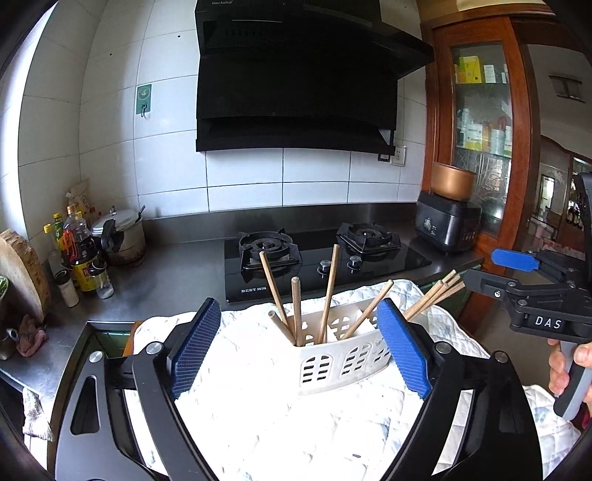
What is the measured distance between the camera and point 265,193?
99.1 cm

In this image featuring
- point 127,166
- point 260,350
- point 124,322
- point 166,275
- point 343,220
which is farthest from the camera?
point 343,220

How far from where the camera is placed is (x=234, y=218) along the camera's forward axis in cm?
96.6

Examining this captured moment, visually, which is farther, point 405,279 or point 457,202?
point 457,202

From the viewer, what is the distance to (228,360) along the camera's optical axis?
1.230ft

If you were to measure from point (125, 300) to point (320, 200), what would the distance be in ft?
3.020

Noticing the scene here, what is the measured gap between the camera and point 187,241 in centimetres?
92.9

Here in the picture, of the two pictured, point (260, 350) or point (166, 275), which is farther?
point (166, 275)

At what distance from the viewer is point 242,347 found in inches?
16.16

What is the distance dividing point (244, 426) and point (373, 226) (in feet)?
3.012

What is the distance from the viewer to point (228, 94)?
696 millimetres

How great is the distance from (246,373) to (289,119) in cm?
87.9

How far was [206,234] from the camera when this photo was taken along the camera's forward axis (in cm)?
94.8

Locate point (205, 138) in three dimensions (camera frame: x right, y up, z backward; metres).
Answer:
(-0.357, 0.387, -0.764)

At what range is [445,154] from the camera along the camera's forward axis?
1.036 metres

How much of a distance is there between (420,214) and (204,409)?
1.076 metres

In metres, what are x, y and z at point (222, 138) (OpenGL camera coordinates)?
(-0.292, 0.390, -0.784)

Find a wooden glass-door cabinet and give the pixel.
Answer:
(481, 111)
